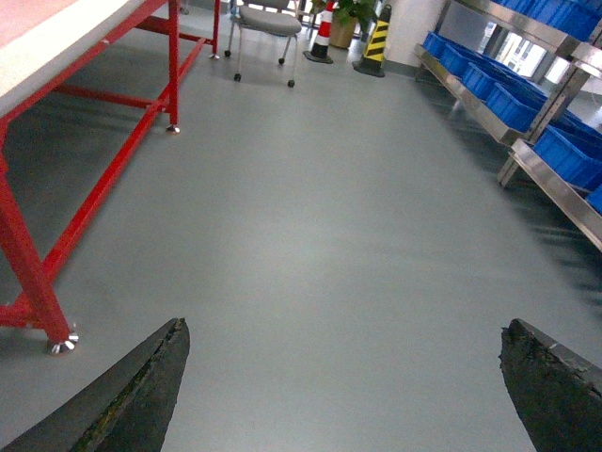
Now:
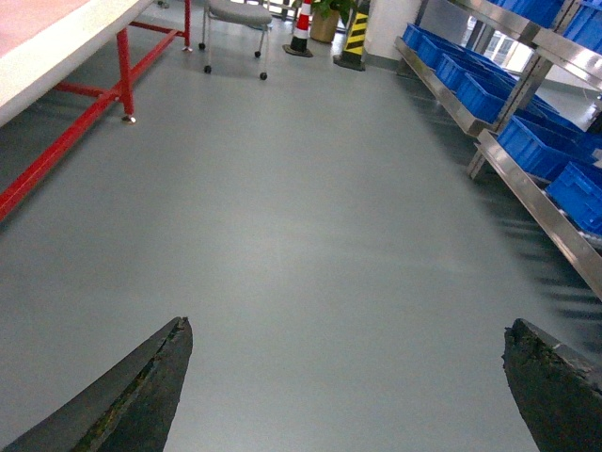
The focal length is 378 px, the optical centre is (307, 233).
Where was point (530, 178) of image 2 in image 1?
[571, 187]
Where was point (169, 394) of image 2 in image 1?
on the gripper
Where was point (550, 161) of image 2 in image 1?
[590, 171]
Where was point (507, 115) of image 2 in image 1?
[541, 125]
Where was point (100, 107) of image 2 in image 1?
[150, 118]
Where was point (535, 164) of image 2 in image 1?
[576, 174]
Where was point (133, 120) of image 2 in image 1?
[177, 130]
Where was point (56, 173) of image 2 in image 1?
[116, 184]
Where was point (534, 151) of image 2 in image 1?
[575, 161]
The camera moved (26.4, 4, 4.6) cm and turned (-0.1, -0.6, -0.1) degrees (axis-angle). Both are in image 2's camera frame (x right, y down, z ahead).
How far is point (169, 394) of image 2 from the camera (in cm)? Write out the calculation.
Same point in image 1: it moves with the camera, so can't triangulate
Depth ≈ 8.8 cm
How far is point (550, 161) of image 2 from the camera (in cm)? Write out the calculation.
Same point in image 1: (590, 171)
Lens distortion: small
Corrected for the turn = (590, 171) rotated by (0.1, 0.6, 0.1) degrees = (596, 170)
Disparity in x = 596 - 550 = 46 px
Pixels from centre = 596 - 307 = 289 px
Depth = (focal length · move right - pixels from centre · move ahead) / disparity = (378 · 26.4 - 289 · 4.6) / 46 = (9979.2 - 1329.4) / 46 = 8649.8 / 46 = 188.0 cm
